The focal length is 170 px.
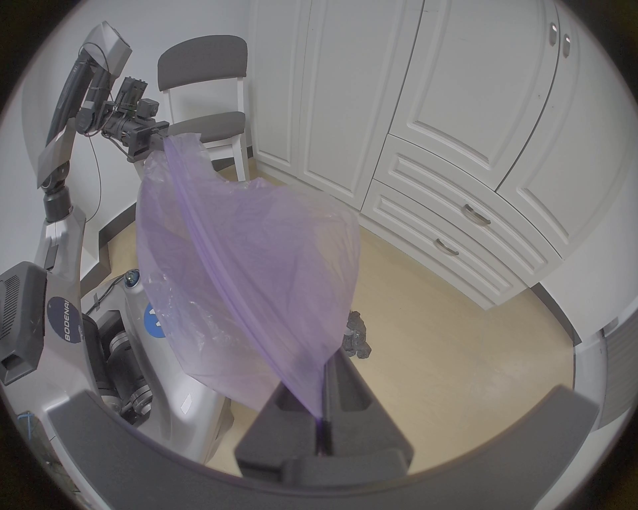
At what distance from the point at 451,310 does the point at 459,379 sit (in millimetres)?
286

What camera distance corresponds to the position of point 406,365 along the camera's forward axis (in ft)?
1.57

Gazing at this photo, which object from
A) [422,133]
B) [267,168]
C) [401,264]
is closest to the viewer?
[422,133]

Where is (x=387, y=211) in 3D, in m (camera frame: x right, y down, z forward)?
(0.288, -0.188, 0.690)

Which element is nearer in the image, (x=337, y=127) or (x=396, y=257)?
(x=337, y=127)

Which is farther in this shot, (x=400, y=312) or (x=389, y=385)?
(x=400, y=312)

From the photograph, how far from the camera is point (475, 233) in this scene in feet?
1.59

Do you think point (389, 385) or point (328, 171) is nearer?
point (389, 385)

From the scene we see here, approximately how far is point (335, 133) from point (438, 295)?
2.650 ft

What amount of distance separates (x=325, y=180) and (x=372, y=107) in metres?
0.40

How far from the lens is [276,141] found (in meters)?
0.81

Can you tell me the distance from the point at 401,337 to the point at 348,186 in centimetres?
65.3

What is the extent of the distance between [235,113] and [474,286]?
1.26 m

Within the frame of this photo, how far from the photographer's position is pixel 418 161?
486 millimetres

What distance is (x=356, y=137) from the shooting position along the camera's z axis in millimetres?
567

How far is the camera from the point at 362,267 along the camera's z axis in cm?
69.4

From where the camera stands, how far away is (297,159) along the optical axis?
0.81 meters

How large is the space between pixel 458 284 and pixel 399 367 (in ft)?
1.57

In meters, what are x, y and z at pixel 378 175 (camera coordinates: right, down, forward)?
(0.229, -0.311, 0.614)

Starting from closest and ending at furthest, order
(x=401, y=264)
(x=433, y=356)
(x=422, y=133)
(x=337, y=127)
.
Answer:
(x=422, y=133) → (x=433, y=356) → (x=337, y=127) → (x=401, y=264)

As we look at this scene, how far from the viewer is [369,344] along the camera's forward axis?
0.52 m

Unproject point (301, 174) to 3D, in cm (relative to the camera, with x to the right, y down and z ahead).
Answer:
(-9.3, -42.9, 86.2)

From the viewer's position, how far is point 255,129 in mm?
835
